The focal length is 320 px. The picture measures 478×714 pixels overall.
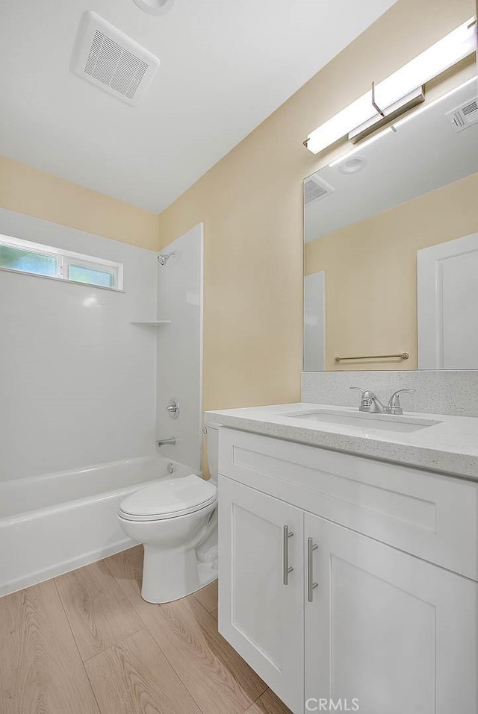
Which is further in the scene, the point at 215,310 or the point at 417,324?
the point at 215,310

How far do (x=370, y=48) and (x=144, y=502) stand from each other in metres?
2.23

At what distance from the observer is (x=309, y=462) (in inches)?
33.6

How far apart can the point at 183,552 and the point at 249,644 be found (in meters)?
0.61

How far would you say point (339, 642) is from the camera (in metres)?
0.77

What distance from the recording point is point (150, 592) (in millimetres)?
1502

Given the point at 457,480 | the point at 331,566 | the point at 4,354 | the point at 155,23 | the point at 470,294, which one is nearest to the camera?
the point at 457,480

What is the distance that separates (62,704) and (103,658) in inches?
7.0

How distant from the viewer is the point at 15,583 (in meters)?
1.59

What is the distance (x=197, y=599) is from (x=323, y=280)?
162cm

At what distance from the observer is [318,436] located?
0.81 meters

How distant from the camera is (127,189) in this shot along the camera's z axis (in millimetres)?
2549

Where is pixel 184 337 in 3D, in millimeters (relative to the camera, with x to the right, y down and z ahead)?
(-424, -150, 2492)

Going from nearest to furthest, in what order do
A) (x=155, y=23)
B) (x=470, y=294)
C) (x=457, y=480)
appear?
(x=457, y=480) < (x=470, y=294) < (x=155, y=23)

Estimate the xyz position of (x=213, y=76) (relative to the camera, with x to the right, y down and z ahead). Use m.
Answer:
(-0.12, -1.39, 1.59)

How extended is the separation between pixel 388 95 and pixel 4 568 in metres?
2.69

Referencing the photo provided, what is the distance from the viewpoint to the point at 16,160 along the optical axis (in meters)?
2.19

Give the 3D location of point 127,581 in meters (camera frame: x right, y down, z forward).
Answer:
(-0.57, 1.16, 1.66)

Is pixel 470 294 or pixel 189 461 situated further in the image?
pixel 189 461

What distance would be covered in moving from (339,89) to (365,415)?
1.48 m

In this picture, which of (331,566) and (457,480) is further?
(331,566)

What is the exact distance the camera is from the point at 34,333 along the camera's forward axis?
7.33 ft

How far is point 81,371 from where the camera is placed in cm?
243
